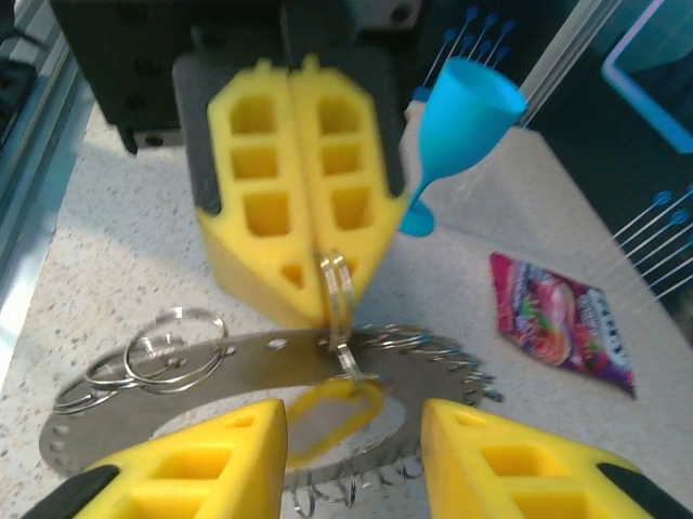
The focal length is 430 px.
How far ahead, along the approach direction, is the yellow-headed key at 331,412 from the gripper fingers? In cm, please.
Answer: 1.9 centimeters.
